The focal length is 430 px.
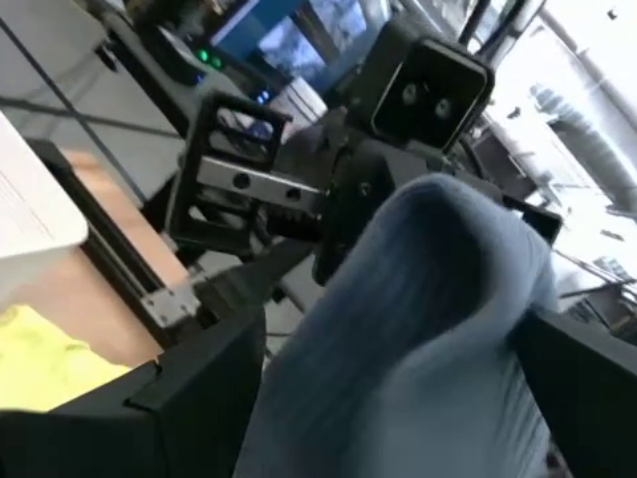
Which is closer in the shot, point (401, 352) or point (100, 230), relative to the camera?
point (401, 352)

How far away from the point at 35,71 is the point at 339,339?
3.21 meters

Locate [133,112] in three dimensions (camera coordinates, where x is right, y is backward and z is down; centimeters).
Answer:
(-136.6, -328.4, -93.9)

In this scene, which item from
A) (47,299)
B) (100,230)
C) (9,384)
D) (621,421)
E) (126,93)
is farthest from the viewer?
(126,93)

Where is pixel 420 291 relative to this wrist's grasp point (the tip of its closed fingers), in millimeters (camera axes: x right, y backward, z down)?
(5, 13, -8)

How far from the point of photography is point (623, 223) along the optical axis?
415.0cm

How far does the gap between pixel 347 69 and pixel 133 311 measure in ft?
3.77

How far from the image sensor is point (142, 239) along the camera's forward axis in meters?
0.77

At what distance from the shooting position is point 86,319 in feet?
1.86

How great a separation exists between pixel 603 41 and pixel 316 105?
3597 mm

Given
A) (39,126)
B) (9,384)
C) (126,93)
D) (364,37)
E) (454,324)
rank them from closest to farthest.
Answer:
(454,324) → (9,384) → (364,37) → (39,126) → (126,93)

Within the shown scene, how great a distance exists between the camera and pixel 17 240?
33.0 centimetres

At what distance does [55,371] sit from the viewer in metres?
0.43

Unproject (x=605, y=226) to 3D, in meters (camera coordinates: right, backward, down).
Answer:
(2.980, -4.229, -0.131)

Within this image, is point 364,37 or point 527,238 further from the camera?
point 364,37

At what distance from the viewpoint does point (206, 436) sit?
2.95 inches

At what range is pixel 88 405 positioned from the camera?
61mm

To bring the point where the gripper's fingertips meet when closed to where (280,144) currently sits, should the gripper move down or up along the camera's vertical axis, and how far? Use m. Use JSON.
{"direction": "up", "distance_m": 0.056}

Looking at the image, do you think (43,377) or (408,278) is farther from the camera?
(43,377)

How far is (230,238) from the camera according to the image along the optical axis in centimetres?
17.2

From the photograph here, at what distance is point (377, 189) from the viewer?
0.15 m

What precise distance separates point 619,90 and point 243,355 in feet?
15.29

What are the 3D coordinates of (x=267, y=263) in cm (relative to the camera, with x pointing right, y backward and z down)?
(-7.1, -61.3, 3.5)

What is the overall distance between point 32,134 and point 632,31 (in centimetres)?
408.3

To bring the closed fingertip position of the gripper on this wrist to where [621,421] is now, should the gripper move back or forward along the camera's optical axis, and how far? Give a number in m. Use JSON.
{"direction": "back", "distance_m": 0.042}

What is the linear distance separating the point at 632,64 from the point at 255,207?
4331 millimetres

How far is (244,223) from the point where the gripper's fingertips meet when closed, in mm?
82
